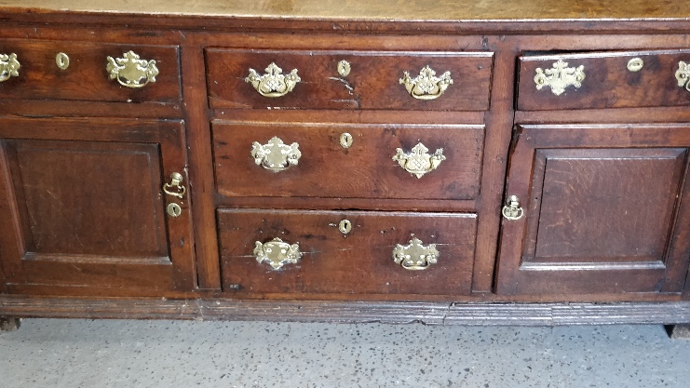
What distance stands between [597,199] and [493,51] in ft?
1.37

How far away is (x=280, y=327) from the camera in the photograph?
2.02 m

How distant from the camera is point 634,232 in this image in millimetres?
1824

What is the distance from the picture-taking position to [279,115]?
5.51 feet

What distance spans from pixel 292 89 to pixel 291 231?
0.34 metres

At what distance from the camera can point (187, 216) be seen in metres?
1.80

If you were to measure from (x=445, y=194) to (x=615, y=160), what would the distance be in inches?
14.0

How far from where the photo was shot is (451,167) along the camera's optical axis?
174 cm

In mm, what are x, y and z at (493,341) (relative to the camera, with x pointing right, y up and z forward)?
(352, -350, 1978)

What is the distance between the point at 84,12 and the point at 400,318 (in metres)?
0.95

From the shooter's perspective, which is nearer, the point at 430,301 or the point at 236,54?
the point at 236,54

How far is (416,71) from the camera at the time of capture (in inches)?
63.8

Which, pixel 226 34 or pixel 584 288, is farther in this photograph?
pixel 584 288

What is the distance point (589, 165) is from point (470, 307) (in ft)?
1.41

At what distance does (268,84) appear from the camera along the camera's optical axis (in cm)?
163

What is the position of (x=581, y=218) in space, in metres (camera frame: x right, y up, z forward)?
(0.51, -0.05, 1.80)

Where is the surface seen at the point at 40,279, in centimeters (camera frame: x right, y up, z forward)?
(-69, -19, 189)

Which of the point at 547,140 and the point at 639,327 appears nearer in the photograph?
the point at 547,140

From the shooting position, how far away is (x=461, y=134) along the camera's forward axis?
66.8 inches

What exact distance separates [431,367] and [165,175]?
734 millimetres

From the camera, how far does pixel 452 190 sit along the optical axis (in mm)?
1765
